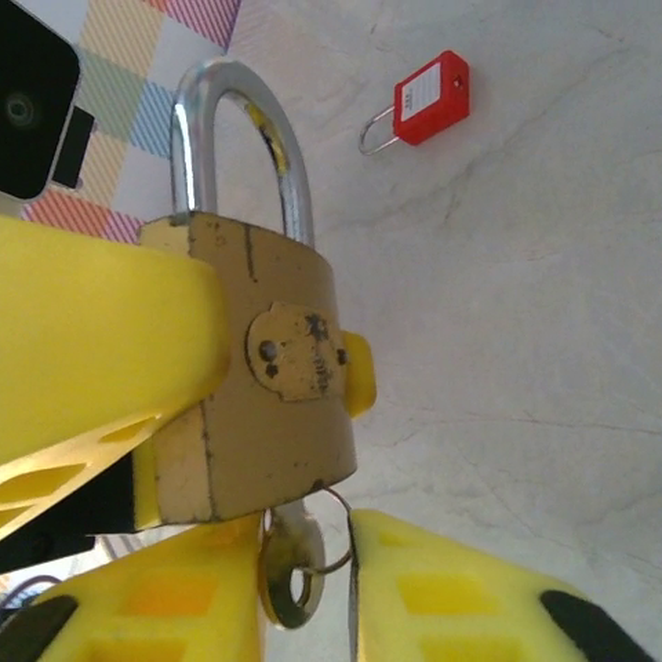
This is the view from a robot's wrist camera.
**Question:** If a photographer sorted just the key at (302,573) and the small red padlock at (429,99) into near and far layers, would the small red padlock at (429,99) go in the foreground or the background?
**Answer:** The background

**Question:** If you sort the key at (302,573) and the small red padlock at (429,99) by x ascending, which is at index 0, the small red padlock at (429,99) or the key at (302,573)?
**Answer:** The key

**Question:** If a caption for this image read 'the small red padlock at (429,99) is on the left, the key at (302,573) is on the right', would the caption contain an error?
**Answer:** Yes

**Question:** If both were the same real size, which would look bigger in the photo: the key at (302,573) or the small red padlock at (429,99)?
**Answer:** The key

